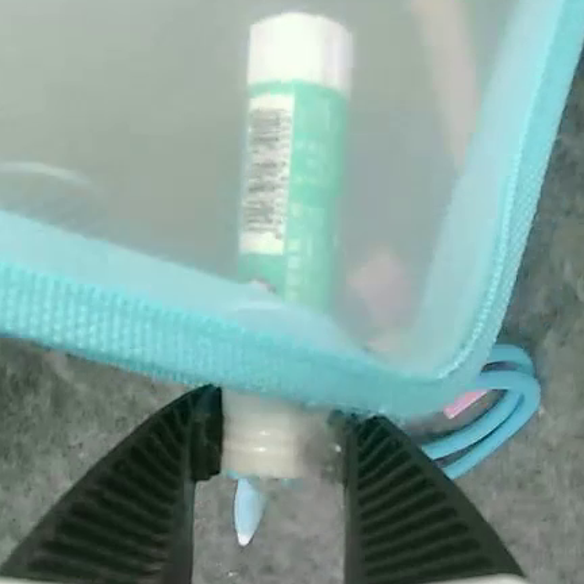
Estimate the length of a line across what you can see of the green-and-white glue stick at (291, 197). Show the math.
Real size ~ 6.0 cm
Opposite edges: (286, 299), (302, 12)
Apparent size = sqrt((302 - 286)**2 + (299 - 12)**2) = 287 px
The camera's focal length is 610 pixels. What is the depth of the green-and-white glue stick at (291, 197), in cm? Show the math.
Distance = focal length * real size / apparent size = 610 * 6.0 / 287 = 12.8 cm
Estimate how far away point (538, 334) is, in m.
0.204
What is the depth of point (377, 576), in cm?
8.5
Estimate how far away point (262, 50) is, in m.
0.128
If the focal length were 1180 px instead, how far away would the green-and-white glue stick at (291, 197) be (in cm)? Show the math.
Distance = focal length * real size / apparent size = 1180 * 6.0 / 287 = 24.7 cm
